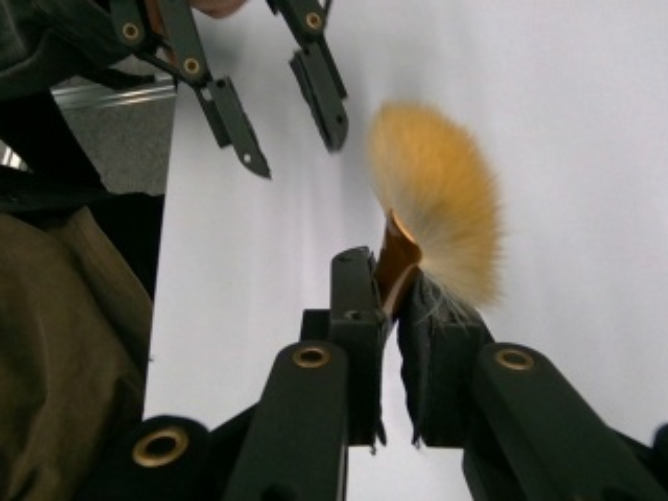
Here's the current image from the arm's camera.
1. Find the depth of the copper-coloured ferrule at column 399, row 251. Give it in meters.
0.089 m
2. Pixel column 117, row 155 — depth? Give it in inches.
45.1 in
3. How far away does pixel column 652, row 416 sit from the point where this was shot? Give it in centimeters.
19.8 cm
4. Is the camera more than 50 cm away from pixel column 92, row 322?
Nope
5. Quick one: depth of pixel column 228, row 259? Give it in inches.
10.6 in
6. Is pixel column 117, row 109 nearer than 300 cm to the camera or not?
Yep
